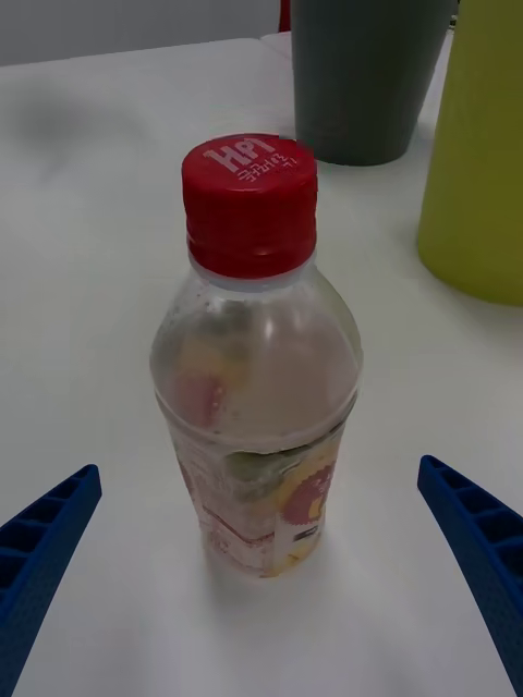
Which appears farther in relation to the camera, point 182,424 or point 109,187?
point 109,187

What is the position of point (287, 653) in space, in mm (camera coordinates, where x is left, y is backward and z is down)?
(-14, -191, 137)

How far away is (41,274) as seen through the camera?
0.373 m

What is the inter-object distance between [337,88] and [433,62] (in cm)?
11.7

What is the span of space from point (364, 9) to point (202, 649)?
532mm

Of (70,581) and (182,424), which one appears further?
(70,581)

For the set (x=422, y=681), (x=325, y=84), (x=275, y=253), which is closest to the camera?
(x=275, y=253)

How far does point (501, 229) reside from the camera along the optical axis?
314mm

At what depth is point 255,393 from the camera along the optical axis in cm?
11.5

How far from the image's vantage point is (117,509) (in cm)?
23.3

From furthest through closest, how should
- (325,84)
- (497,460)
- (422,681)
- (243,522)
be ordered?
(325,84)
(497,460)
(422,681)
(243,522)

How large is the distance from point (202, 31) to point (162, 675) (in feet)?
5.993

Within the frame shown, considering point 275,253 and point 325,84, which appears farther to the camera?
point 325,84

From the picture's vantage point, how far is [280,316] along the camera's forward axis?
0.109 metres

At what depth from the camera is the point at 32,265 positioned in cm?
38.2

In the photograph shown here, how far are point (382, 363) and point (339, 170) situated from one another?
320 mm

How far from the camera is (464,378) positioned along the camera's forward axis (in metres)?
0.305

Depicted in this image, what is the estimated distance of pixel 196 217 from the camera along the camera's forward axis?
0.301 feet

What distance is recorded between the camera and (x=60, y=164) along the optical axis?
0.528 metres

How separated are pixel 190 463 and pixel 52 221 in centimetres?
38.8

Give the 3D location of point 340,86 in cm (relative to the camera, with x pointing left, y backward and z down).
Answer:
(-9.3, -47.1, -29.5)

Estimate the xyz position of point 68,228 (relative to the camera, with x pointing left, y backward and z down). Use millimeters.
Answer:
(189, -427, -124)

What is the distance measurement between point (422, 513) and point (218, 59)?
0.959 m
